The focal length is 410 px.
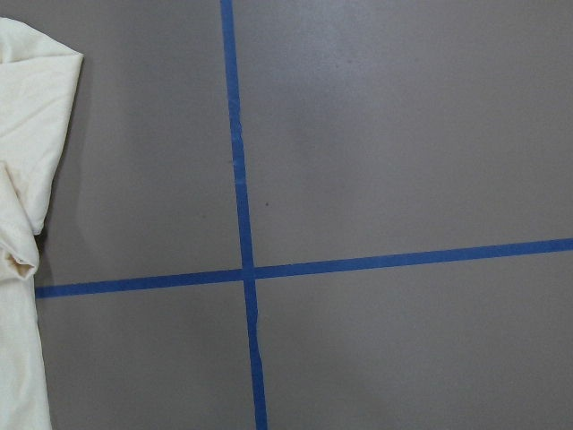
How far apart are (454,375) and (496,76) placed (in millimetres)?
251

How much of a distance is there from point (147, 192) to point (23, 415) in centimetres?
21.7

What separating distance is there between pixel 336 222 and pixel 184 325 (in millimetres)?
155

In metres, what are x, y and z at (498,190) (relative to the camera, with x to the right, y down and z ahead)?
(0.175, -0.019, 0.344)

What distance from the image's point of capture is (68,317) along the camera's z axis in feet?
1.16

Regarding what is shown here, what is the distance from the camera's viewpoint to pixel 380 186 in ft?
1.14

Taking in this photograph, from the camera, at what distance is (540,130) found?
34.3 centimetres

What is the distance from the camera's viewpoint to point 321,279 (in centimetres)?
34.8

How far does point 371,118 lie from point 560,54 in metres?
0.17

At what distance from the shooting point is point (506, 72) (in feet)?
1.13

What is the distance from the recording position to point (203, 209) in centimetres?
35.2

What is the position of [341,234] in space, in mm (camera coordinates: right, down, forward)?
(45, 17, 348)

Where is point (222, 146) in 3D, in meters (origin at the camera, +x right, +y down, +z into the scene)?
(-0.055, -0.057, 0.352)

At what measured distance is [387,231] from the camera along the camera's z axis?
34.7 cm

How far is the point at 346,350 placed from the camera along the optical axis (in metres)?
0.35

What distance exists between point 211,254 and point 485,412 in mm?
263

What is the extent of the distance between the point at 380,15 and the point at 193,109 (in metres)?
0.18

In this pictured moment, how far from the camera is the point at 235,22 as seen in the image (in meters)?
0.35
